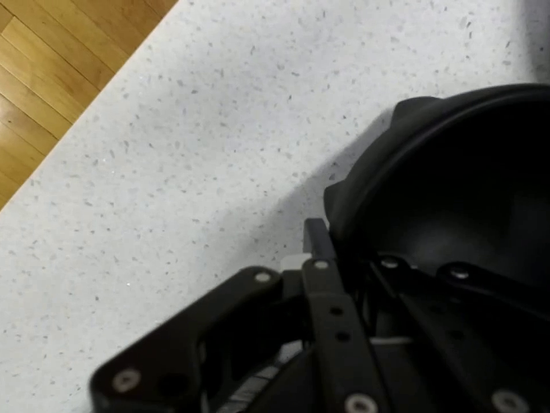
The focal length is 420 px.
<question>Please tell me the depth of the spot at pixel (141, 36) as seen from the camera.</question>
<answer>0.970 m</answer>
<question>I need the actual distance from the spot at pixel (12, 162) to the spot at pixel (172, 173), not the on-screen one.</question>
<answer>1.084 m</answer>
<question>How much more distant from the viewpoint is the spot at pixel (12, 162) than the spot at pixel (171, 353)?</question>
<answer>0.988 m</answer>
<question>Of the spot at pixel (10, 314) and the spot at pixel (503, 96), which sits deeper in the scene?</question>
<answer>The spot at pixel (10, 314)</answer>
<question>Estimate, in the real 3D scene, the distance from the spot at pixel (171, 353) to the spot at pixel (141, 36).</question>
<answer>1.024 m</answer>
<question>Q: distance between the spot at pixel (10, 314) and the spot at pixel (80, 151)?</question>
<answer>0.116 m</answer>
